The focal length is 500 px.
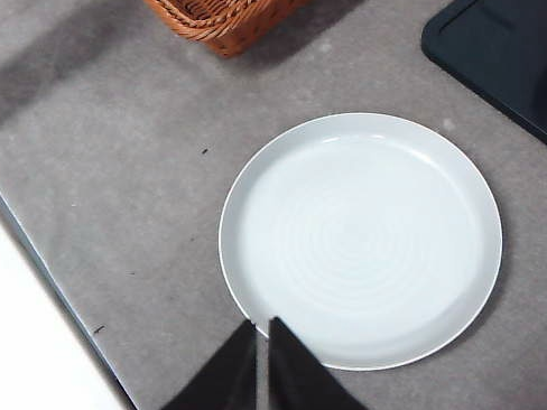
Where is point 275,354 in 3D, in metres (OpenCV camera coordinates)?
(0.000, 0.030, 0.101)

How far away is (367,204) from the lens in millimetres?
364

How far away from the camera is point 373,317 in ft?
1.084

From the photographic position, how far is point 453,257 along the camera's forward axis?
0.338 m

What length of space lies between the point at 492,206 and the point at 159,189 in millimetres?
244

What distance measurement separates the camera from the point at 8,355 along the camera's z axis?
362 mm

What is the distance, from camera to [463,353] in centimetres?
31.6

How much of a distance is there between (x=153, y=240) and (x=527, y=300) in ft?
0.856

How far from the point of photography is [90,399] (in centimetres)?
34.0

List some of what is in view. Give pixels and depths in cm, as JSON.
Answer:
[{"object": "tray", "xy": [521, 37], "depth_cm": 40.2}, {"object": "plate", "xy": [362, 239], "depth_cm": 35.4}]

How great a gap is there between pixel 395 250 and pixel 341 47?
0.186 metres

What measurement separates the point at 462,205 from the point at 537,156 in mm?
67

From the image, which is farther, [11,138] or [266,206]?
[11,138]

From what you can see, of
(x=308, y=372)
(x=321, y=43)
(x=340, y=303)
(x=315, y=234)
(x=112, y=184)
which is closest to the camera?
(x=308, y=372)

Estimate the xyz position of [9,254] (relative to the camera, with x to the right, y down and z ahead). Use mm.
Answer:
(-210, 40, 398)

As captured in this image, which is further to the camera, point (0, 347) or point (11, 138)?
point (11, 138)

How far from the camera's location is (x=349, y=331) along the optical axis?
0.329 m

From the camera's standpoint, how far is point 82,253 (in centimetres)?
38.9
